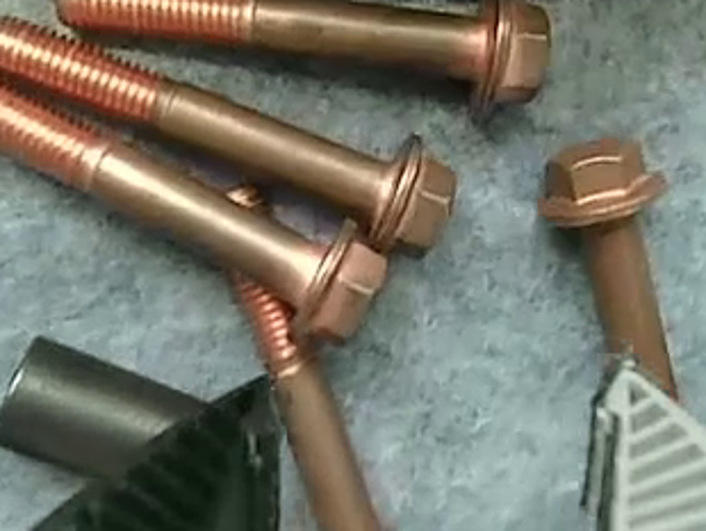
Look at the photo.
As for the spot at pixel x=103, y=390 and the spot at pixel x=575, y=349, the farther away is the spot at pixel x=575, y=349.
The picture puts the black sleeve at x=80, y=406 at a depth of 15.3 centimeters.
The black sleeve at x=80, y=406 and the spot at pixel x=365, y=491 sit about 4.9 centimeters from each other.
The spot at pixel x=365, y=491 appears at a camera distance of 17.1 centimeters.
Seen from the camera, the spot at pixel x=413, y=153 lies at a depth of 15.5 centimeters.
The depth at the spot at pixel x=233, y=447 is 12.0 centimeters.
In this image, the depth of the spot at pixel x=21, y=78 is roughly 15.7 centimeters.
